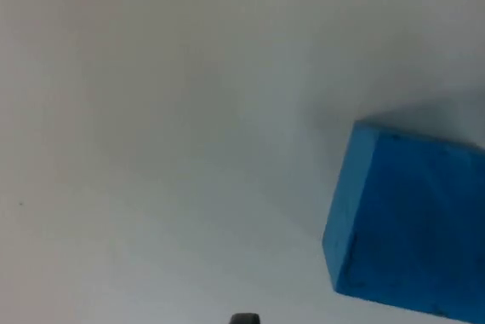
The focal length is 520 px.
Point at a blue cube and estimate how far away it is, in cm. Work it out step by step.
Pixel: (430, 222)
Edge pixels: (409, 308), (452, 143)
Apparent size = √((452 - 409)² + (308 - 143)²) = 171 px
True size ≈ 4.9 cm
Depth = focal length · true size / apparent size = 520 · 4.9 / 171 = 14.9 cm
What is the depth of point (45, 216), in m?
0.201
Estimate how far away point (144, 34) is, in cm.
18.8
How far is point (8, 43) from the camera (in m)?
0.190
